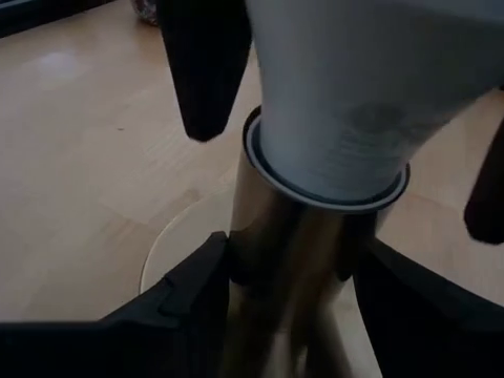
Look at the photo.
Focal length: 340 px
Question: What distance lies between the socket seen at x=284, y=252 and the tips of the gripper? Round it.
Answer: 3 cm.

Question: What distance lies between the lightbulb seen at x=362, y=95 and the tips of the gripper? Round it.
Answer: 7 cm.

